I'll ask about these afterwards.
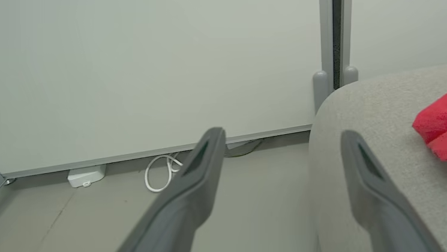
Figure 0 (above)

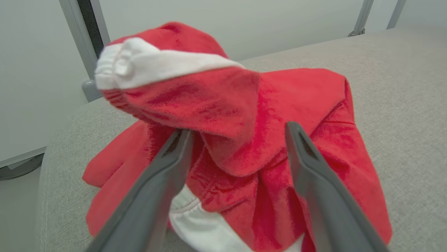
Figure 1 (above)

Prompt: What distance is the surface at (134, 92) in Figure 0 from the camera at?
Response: 77.3 centimeters

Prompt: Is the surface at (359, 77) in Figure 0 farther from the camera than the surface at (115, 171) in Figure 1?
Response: Yes

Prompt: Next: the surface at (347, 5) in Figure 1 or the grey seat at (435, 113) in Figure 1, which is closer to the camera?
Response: The grey seat at (435, 113) in Figure 1

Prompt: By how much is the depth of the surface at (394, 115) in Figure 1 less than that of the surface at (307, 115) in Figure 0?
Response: 49.1 centimeters

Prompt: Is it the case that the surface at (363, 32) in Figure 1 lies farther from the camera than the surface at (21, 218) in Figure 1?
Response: Yes

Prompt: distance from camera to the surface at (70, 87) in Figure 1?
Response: 58.9 centimeters

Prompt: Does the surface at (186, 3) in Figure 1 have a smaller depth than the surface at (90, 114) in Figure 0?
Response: Yes

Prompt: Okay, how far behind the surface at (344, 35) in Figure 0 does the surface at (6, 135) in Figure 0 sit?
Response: 20.4 centimeters

